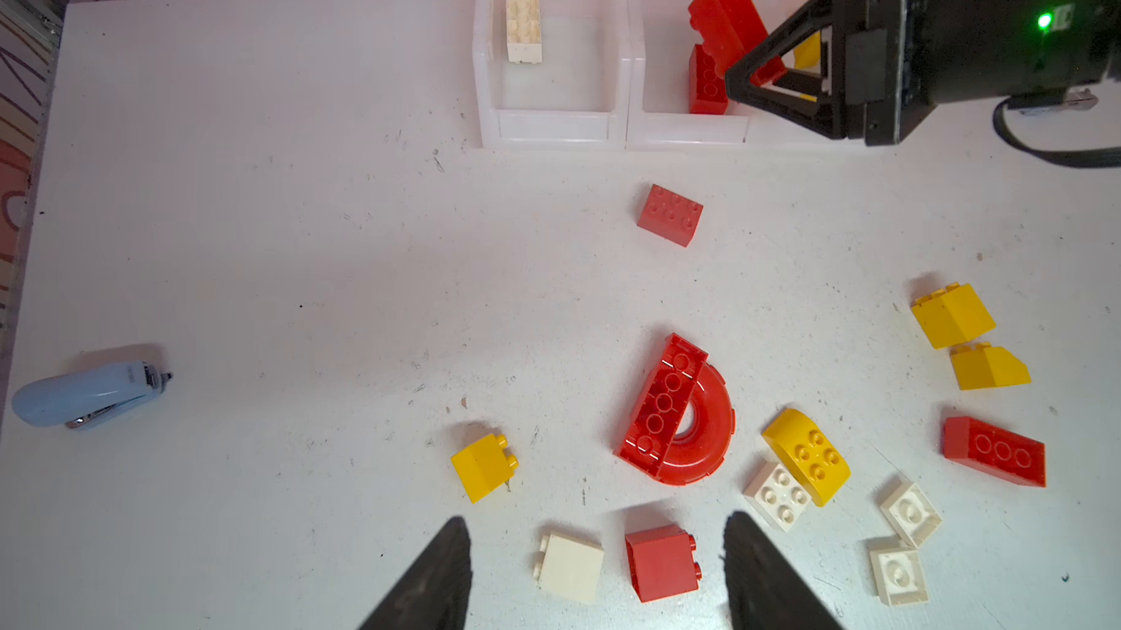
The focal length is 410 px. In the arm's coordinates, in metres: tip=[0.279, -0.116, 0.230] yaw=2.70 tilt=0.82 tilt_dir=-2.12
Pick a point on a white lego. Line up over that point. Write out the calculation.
White lego: pixel (572, 568)
Where the gripper would land: (557, 491)
Offset right in the picture ~ 0.010 m
Offset up in the picture ~ -0.043 m
Picture right, in the arm's axes = (cos(yaw), sin(yaw)) = (cos(2.70), sin(2.70)) = (-0.904, 0.427)
Picture up, in the arm's axes = (-sin(yaw), cos(yaw)) = (-0.427, -0.904)
Move = offset right * picture right + offset up * picture up = 0.010 * (-0.904, 0.427) + (-0.043) * (-0.427, -0.904) = (0.009, 0.043) m
Goal = tip + move = (0.279, -0.116) + (0.009, 0.043) = (0.288, -0.073) m
Length of the move = sqrt(0.009**2 + 0.043**2) = 0.044 m
Lined up before moving (within 0.02 m)? 0.044 >= 0.02, so no
